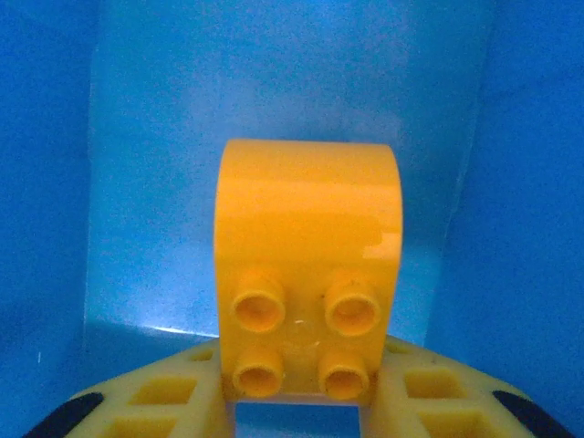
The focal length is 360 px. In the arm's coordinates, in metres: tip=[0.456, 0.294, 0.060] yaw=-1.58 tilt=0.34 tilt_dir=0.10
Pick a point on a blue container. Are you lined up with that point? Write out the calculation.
Blue container: at (469, 84)
Going straight down, the gripper lands at: (297, 354)
Offset right in the picture: about 0.056 m
Offset up in the picture: about 0.076 m
Picture right, in the arm's axes = (cos(yaw), sin(yaw)) = (cos(-1.58), sin(-1.58)) = (-0.009, -1.000)
Picture up, in the arm's axes = (-sin(yaw), cos(yaw)) = (1.000, -0.009)
Move = offset right * picture right + offset up * picture up = 0.056 * (-0.009, -1.000) + 0.076 * (1.000, -0.009) = (0.075, -0.057) m
New position = tip + move = (0.456, 0.294) + (0.075, -0.057) = (0.531, 0.237) m
Length of the move = sqrt(0.075^2 + (-0.057)^2) = 0.094 m
Lined up (within 0.02 m)? 0.094 >= 0.02, so no
